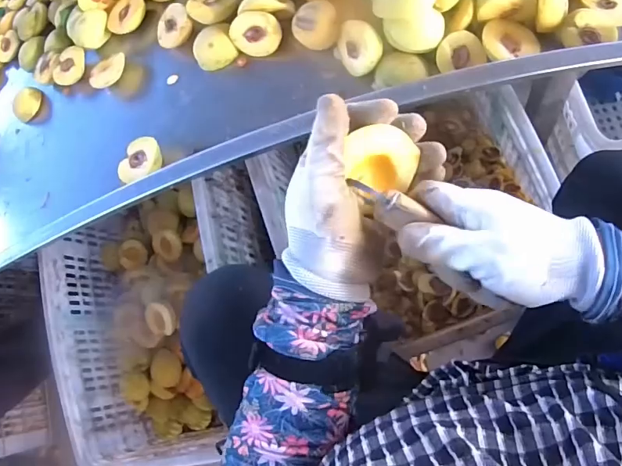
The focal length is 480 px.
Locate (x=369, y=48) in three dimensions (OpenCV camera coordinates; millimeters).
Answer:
(52, -183, 448)

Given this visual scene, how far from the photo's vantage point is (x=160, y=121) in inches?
22.34

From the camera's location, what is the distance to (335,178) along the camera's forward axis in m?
0.296

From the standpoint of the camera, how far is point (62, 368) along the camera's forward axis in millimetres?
705

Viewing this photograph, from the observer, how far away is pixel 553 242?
0.251 metres

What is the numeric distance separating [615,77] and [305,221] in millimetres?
686

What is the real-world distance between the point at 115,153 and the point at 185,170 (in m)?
0.156

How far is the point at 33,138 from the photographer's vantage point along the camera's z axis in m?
0.649

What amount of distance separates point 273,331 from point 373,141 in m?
0.140

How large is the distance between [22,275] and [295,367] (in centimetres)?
102.8

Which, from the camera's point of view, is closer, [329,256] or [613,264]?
[613,264]

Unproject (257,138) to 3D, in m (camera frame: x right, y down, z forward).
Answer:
(-0.053, -0.093, 0.462)

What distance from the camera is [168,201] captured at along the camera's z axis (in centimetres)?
89.6

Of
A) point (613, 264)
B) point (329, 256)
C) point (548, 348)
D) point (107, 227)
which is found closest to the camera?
point (613, 264)

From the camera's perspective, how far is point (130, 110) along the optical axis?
1.932 ft

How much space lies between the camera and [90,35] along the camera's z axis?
60.4 cm

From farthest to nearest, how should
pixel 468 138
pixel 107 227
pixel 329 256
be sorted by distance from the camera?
pixel 107 227 > pixel 468 138 > pixel 329 256

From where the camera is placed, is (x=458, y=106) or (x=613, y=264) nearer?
(x=613, y=264)

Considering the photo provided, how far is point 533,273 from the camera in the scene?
252 millimetres

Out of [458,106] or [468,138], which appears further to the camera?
[458,106]

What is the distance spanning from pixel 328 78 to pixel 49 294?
584mm

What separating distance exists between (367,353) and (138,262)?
0.653 metres

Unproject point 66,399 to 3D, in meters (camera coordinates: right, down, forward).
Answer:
(-0.414, 0.254, 0.689)
